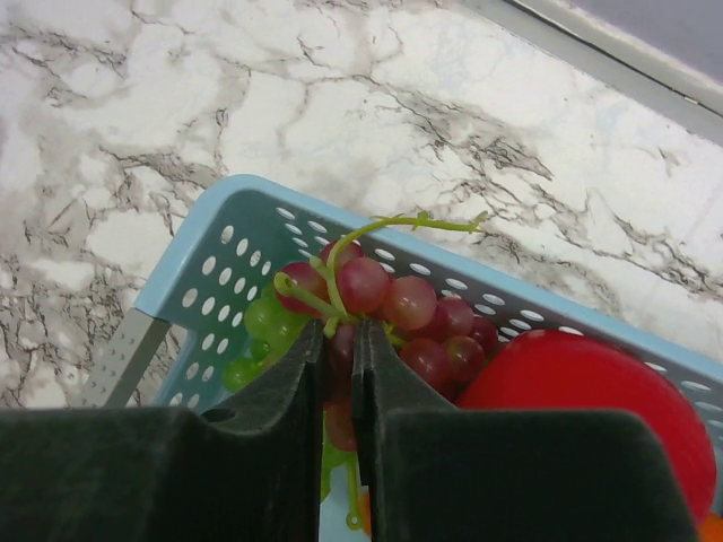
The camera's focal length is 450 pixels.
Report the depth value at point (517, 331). 18.8 centimetres
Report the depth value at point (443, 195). 25.4 centimetres
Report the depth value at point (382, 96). 27.5 centimetres
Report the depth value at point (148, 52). 29.8 centimetres
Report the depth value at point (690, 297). 22.9 centimetres
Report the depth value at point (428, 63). 27.9 centimetres
